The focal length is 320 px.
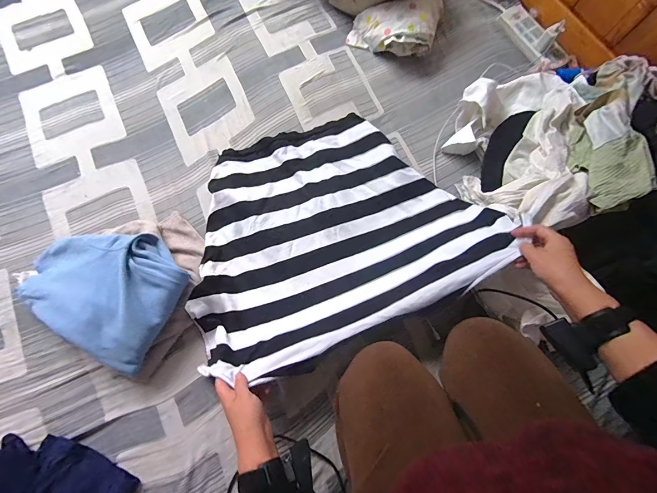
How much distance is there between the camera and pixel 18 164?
78.4 cm

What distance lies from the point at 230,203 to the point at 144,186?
23.0 cm

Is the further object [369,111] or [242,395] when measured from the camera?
[369,111]

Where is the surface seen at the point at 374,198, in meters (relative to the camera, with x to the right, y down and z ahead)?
(0.109, -0.114, 0.752)

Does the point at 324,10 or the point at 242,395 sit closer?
the point at 242,395

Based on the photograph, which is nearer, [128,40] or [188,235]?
[188,235]

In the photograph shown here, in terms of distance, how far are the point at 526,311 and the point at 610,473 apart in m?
0.422

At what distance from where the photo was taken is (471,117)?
0.812m

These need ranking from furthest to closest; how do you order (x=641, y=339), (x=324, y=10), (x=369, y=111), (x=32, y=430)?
1. (x=324, y=10)
2. (x=369, y=111)
3. (x=32, y=430)
4. (x=641, y=339)

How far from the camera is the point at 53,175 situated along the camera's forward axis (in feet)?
2.527

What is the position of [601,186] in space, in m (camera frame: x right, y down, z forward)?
(0.541, -0.120, 0.629)

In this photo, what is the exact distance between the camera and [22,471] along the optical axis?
1.871ft

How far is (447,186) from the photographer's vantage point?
0.781 m

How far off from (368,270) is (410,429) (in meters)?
0.307

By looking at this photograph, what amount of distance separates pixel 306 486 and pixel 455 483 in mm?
244

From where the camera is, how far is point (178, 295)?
2.032 feet

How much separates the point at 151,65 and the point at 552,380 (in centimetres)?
116.0

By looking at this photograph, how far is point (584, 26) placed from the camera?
0.874m

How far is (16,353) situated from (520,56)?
1.460 meters

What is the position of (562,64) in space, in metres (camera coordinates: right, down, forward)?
(0.656, -0.511, 0.892)

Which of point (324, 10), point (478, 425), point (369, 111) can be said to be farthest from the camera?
point (324, 10)

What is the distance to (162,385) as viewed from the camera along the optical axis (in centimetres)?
64.2

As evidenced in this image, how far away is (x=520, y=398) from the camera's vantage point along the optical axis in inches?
19.44
